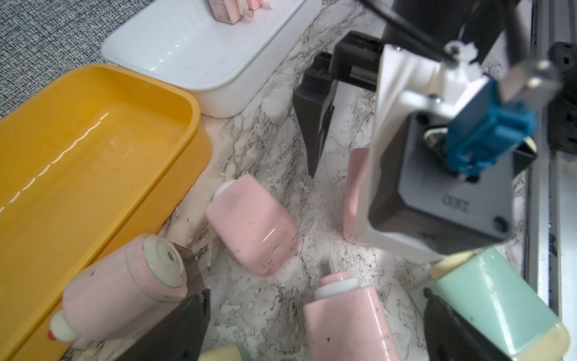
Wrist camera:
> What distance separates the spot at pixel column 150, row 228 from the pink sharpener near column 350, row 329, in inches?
8.8 in
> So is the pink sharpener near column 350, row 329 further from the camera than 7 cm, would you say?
yes
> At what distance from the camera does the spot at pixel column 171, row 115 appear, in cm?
33.8 cm
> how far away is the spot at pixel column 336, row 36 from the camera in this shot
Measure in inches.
15.6 in
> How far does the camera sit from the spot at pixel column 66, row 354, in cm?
23.8 cm
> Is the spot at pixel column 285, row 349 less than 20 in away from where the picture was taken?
yes
